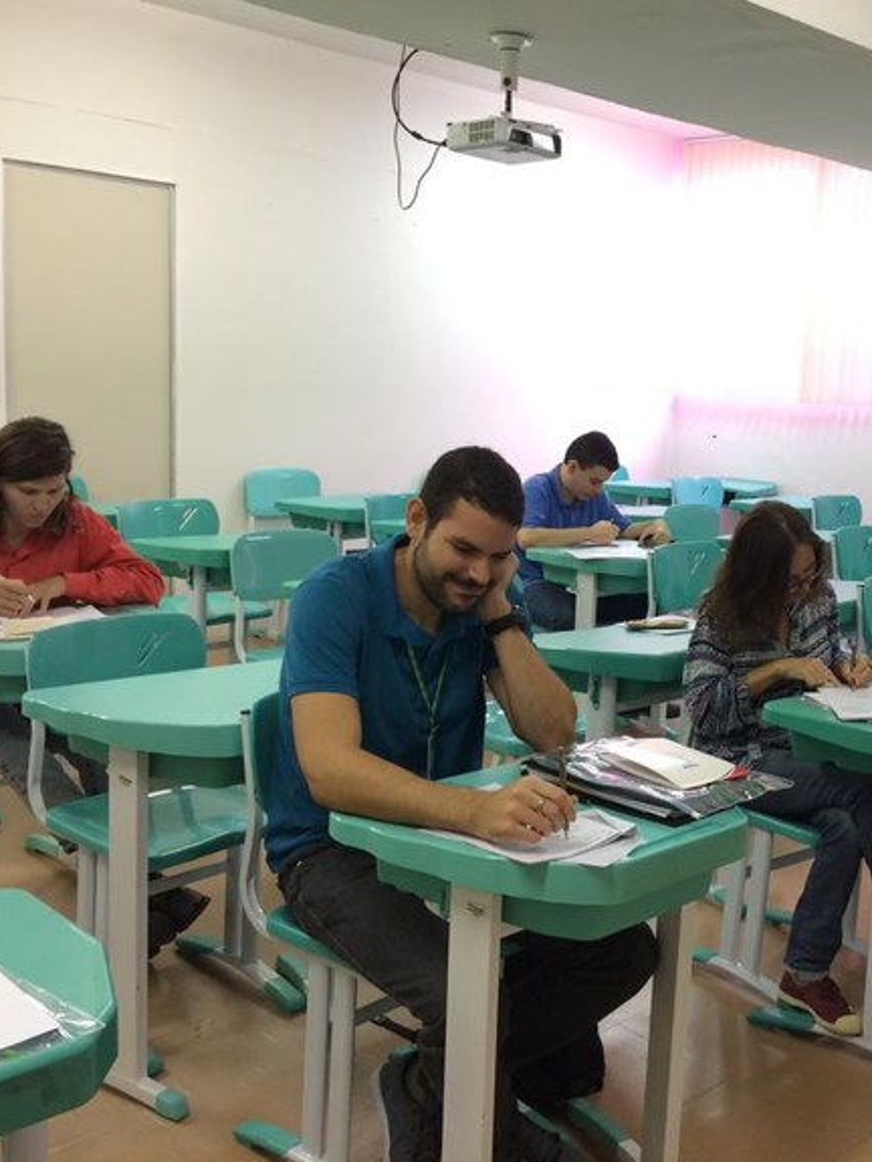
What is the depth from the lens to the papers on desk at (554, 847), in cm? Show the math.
Opposite edges: (431, 832), (635, 836)
Physical size parallel to the image plane ≈ 26.7 cm
Size in the image = √((635 − 431)² + (836 − 832)²) = 204 px
Focal length ≈ 1270 px
Depth = focal length × physical size / size in the image = 1270 × 26.7 / 204 = 166.2 cm
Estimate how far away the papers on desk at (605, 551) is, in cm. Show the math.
Opposite edges: (561, 551), (647, 550)
Physical size parallel to the image plane ≈ 31.2 cm
Size in the image = √((647 − 561)² + (551 − 550)²) = 86 px
Depth = focal length × physical size / size in the image = 1270 × 31.2 / 86 = 460.7 cm
